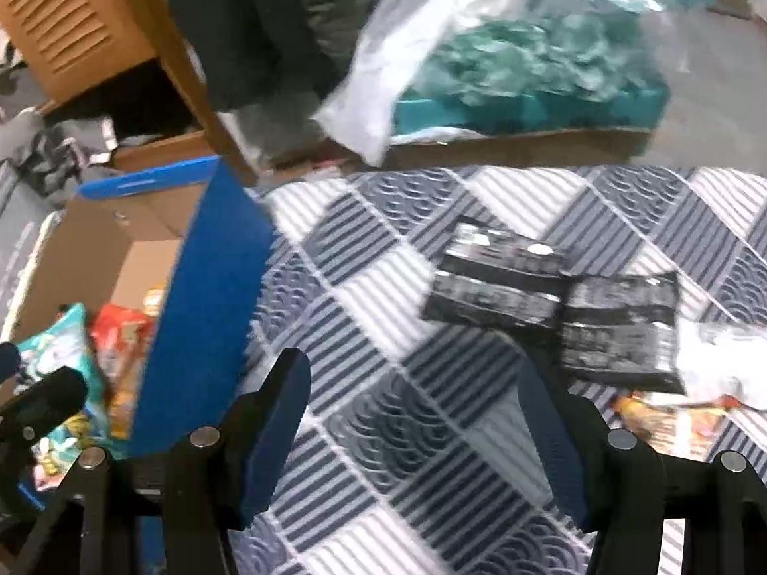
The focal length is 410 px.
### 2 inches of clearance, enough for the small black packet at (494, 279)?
no

